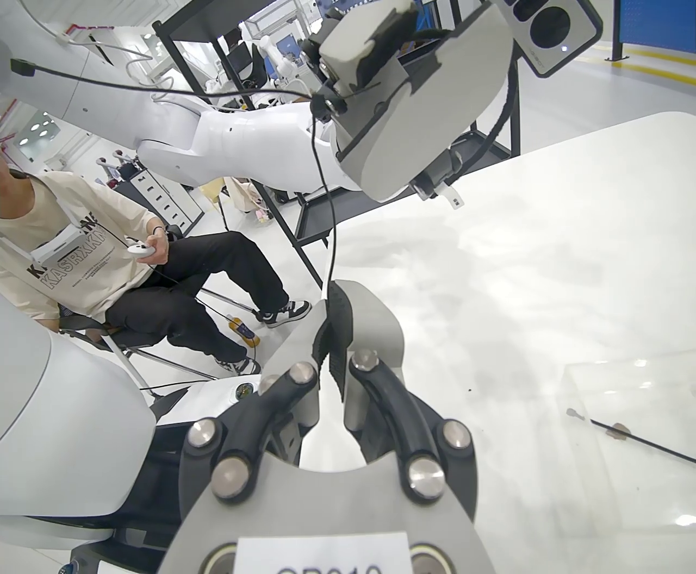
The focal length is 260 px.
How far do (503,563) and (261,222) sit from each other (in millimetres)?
2448

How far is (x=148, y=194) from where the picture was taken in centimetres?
246.3

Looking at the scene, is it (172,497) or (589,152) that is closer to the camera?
(589,152)

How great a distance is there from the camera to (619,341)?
0.19 m

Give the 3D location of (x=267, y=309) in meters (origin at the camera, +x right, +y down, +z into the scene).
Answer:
(-0.332, 0.103, 1.184)

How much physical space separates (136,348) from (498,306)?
110.5 cm

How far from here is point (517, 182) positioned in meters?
0.36

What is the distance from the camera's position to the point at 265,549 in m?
0.05

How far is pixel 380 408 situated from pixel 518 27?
18.1 centimetres

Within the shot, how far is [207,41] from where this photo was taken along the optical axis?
0.68m

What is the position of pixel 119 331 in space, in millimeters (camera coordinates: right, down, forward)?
(-762, 150, 870)

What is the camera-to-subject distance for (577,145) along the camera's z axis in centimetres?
36.0

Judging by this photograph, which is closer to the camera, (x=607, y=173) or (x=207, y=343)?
(x=607, y=173)

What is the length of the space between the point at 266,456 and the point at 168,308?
890 mm

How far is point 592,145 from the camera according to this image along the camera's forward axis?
0.34m

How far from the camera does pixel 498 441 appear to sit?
0.18m

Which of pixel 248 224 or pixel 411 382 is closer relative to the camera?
pixel 411 382
